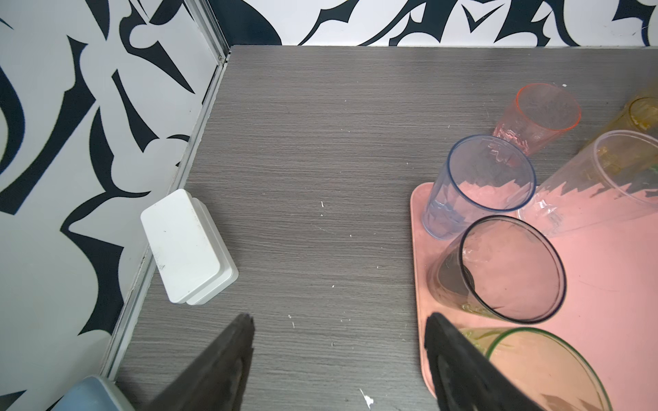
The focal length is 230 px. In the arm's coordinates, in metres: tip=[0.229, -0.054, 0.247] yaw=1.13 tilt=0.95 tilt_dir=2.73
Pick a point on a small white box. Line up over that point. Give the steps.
Small white box: pixel (197, 269)
Where the gripper would land: (341, 326)
Error right in the image ≈ -0.181 m
Error up in the image ≈ 0.060 m
Image right, in the arm's axes = (cos(yaw), sin(yaw)) = (cos(1.13), sin(1.13)) = (0.427, 0.904)
Image up, in the arm's axes = (-sin(yaw), cos(yaw)) = (-0.904, 0.427)
Move = error right · image right + error up · image up = -0.181 · (0.427, 0.904) + 0.060 · (-0.904, 0.427) = (-0.132, -0.138) m
Target = tip + move = (0.229, -0.054) + (-0.132, -0.138) = (0.097, -0.192) m
Length of the move = √((-0.132)² + (-0.138)²) = 0.191 m
Lined up before the move (within 0.02 m)? 0.191 ≥ 0.02, so no
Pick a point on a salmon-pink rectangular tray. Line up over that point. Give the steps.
Salmon-pink rectangular tray: pixel (606, 320)
Where the gripper would land: (341, 326)
Error right in the image ≈ 0.340 m
Error up in the image ≈ 0.003 m
Image right, in the arm's axes = (cos(yaw), sin(yaw)) = (cos(1.13), sin(1.13)) = (0.427, 0.904)
Image up, in the arm's axes = (-sin(yaw), cos(yaw)) = (-0.904, 0.427)
Move = error right · image right + error up · image up = 0.340 · (0.427, 0.904) + 0.003 · (-0.904, 0.427) = (0.142, 0.309) m
Target = tip + move = (0.229, -0.054) + (0.142, 0.309) = (0.371, 0.255) m
Length of the move = √(0.142² + 0.309²) = 0.340 m
Lined up before the move (within 0.02 m)? 0.340 ≥ 0.02, so no
